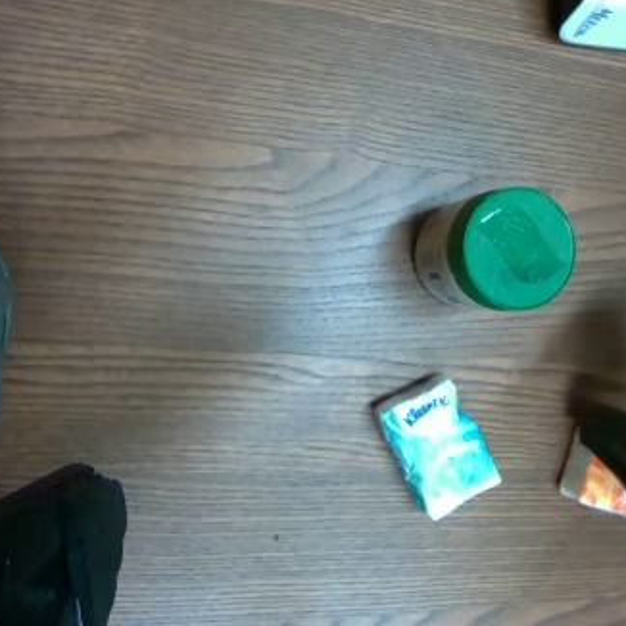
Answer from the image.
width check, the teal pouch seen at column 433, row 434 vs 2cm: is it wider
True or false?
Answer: true
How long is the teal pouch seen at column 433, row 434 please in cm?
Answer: 7.7cm
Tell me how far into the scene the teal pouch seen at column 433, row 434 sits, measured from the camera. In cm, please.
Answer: 36.9cm
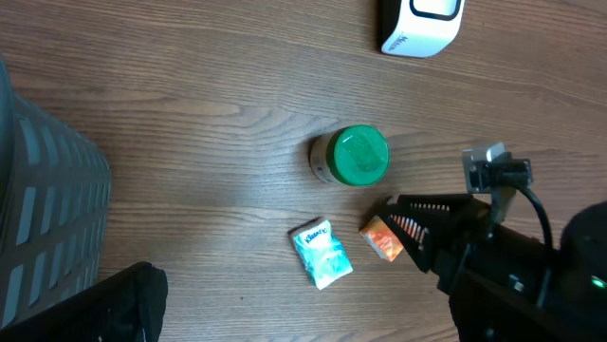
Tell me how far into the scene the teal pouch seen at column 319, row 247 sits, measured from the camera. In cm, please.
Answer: 36.8cm
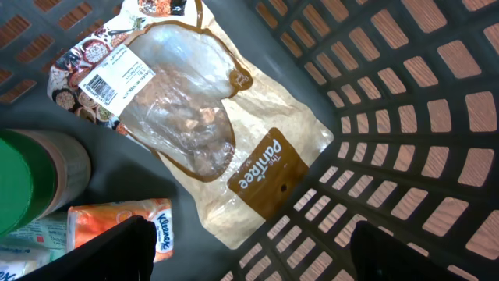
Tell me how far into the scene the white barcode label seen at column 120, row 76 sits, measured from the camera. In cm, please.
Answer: 20.2cm
